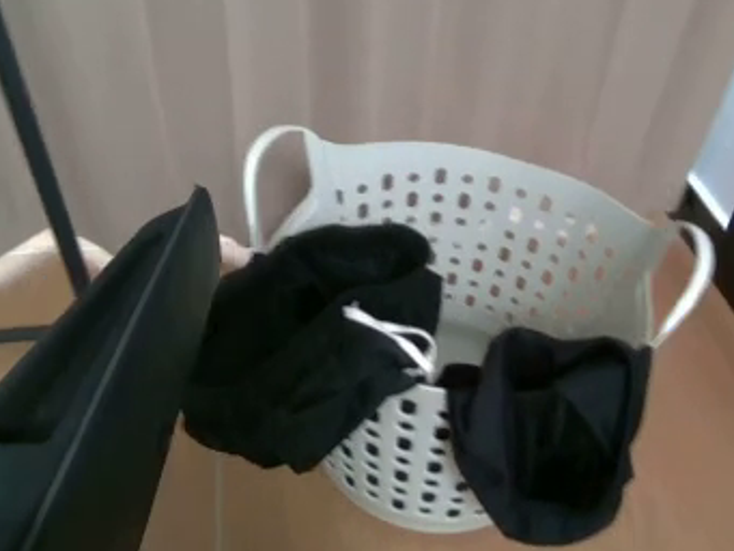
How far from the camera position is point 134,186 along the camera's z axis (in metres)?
1.070

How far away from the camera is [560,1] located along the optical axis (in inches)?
36.86

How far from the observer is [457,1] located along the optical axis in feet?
3.010

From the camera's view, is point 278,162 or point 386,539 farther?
point 278,162

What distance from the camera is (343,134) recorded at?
1.039 meters

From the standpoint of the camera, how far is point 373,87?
0.978 metres

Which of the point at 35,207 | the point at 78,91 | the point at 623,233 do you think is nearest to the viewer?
the point at 623,233

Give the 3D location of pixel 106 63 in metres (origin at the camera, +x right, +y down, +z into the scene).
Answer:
(-0.336, -0.277, 0.930)

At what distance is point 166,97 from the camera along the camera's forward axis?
3.288ft

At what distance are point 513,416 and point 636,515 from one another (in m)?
0.410

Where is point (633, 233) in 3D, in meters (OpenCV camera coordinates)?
(0.300, -0.047, 0.762)

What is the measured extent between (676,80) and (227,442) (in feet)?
2.934

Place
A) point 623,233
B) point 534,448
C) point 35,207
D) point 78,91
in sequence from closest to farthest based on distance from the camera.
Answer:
point 534,448
point 623,233
point 78,91
point 35,207

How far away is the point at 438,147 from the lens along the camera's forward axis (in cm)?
87.3

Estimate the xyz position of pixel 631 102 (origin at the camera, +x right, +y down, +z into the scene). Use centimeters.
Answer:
(42.3, -27.6, 107.6)

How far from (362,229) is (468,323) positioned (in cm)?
41.9

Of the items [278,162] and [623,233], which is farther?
[278,162]

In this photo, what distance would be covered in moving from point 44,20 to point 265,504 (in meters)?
0.641

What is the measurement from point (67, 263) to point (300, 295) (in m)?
0.335

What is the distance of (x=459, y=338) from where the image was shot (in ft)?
3.393

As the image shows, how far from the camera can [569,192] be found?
834 millimetres

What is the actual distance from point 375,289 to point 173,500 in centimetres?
44.3
